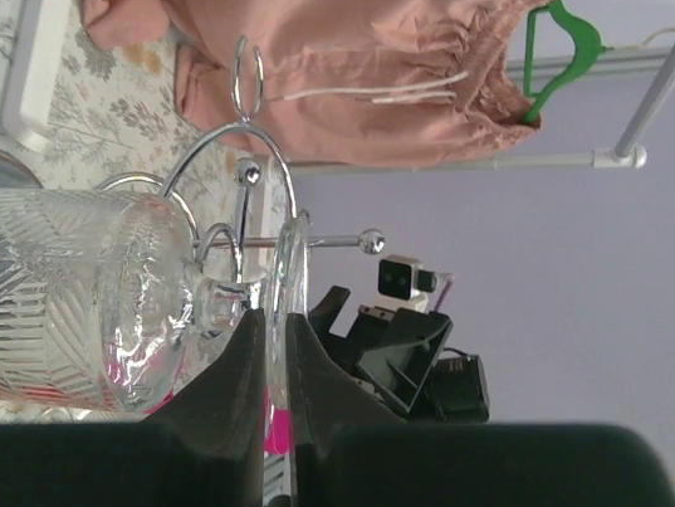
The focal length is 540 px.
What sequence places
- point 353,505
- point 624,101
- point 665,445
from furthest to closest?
1. point 624,101
2. point 665,445
3. point 353,505

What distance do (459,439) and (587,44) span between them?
60.5 cm

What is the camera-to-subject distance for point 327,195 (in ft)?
3.59

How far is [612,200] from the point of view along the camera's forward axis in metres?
0.97

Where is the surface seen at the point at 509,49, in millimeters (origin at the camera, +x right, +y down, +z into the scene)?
(193, -230, 626)

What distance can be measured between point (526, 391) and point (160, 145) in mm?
735

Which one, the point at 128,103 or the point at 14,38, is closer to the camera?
the point at 14,38

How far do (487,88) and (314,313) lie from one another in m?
0.33

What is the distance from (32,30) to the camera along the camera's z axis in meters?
0.41

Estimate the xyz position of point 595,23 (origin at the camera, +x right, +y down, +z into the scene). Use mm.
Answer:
(408, -367, 892)

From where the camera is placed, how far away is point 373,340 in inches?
21.54

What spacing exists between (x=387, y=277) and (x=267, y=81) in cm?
27.5

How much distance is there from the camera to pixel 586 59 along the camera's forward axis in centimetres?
57.0

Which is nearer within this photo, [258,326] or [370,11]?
[258,326]

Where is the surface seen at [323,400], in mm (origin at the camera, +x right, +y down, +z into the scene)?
(-2, 23, 85)

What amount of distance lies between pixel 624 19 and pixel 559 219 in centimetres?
33.1

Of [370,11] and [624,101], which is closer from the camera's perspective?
[370,11]

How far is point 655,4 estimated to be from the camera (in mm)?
846

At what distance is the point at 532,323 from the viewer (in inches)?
38.56

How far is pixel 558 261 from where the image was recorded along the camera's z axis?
3.224ft

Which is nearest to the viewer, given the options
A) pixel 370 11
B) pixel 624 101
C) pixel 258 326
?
pixel 258 326

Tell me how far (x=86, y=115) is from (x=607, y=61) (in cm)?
87.8

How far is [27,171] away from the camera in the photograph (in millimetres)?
394
